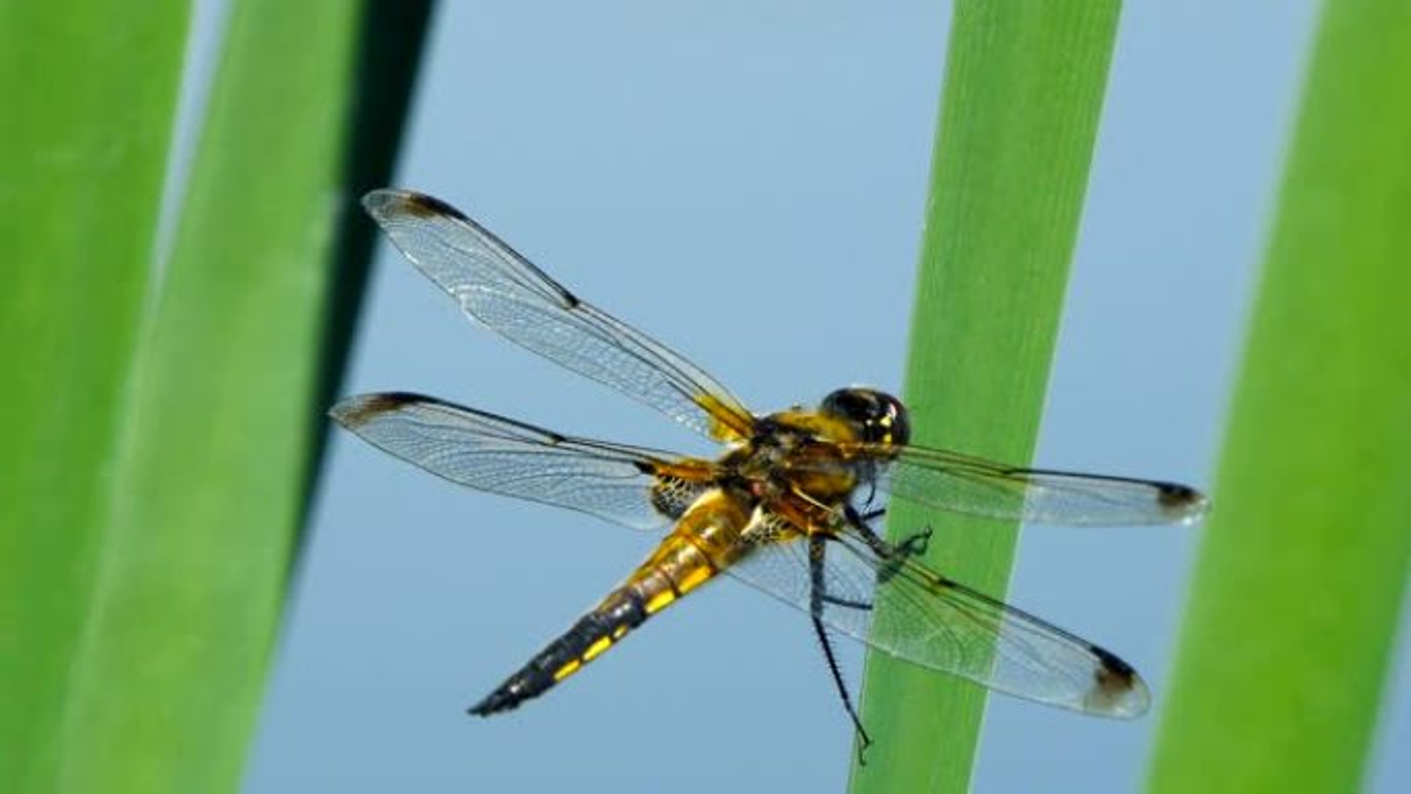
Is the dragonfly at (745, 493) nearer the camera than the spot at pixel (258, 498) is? no
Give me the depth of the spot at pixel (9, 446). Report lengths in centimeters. about 15 cm
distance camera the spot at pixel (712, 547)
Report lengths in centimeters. about 22 cm
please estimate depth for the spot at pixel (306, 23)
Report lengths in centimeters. about 16 cm
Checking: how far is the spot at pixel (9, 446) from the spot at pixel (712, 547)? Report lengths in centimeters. about 8 cm
